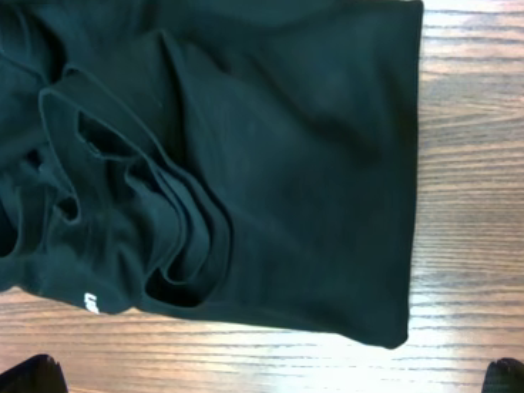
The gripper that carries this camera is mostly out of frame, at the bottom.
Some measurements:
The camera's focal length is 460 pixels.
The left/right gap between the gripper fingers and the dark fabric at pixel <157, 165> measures 58 mm to the left.
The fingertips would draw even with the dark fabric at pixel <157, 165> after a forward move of 146 mm.
